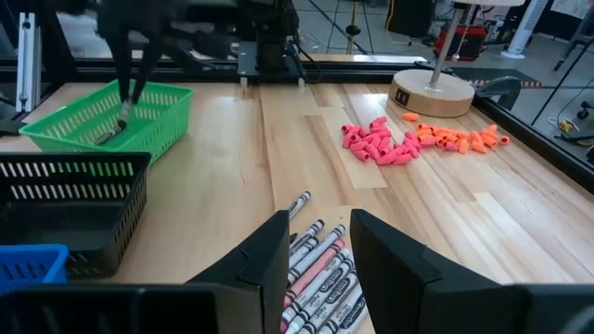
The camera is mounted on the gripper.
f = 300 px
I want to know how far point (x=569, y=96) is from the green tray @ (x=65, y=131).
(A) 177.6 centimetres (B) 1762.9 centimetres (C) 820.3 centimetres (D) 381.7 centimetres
D
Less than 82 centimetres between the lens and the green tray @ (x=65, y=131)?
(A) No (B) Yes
B
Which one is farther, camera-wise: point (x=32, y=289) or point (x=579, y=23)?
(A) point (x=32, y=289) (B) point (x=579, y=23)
B
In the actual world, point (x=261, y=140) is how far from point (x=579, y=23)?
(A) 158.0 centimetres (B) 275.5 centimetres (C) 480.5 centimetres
C
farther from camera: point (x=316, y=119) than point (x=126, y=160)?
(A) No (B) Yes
B
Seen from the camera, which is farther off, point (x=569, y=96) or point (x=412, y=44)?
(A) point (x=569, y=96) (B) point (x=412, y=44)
B
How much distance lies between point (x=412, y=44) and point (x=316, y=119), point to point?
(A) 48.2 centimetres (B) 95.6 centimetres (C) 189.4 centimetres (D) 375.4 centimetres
D
